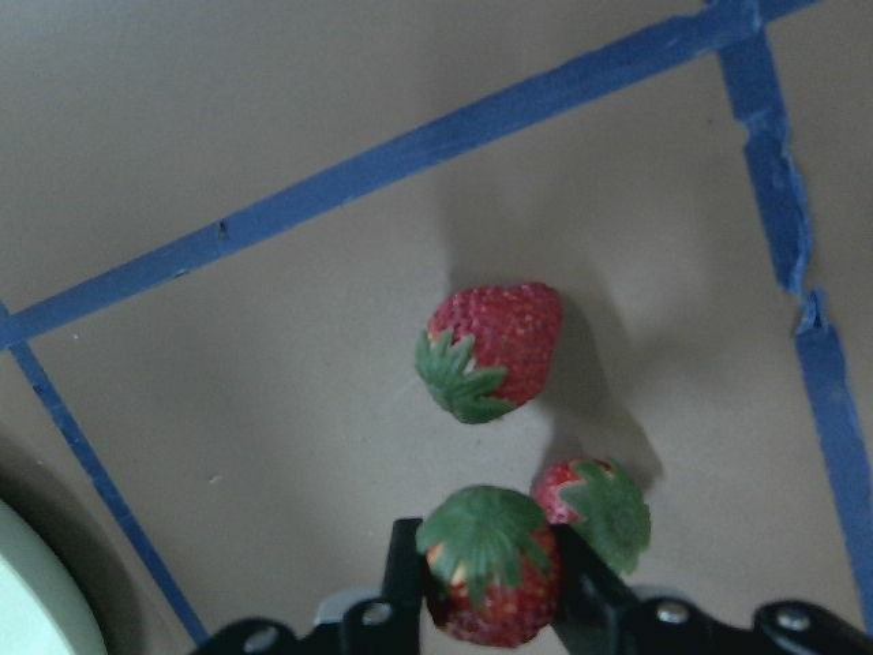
Which is nearer the gripper, the strawberry located at (x=486, y=344) or the green leafy cap located at (x=483, y=526)? green leafy cap
